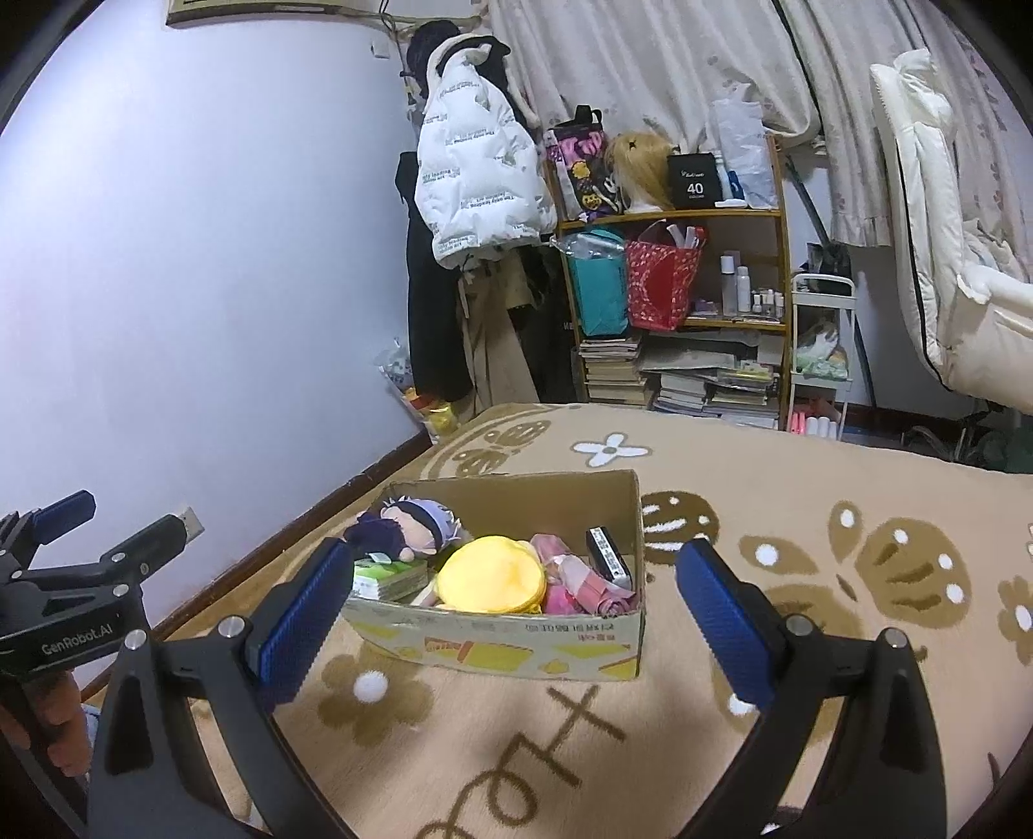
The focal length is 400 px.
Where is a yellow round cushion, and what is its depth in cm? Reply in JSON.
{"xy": [493, 574], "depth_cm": 27.7}
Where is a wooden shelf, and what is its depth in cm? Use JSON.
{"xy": [687, 323], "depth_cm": 105.4}
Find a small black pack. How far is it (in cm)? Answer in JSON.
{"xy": [607, 552], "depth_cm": 32.5}
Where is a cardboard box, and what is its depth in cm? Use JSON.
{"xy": [503, 652], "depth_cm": 25.9}
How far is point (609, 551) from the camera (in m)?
0.33
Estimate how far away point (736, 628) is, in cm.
7.0
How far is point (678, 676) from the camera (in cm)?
25.2
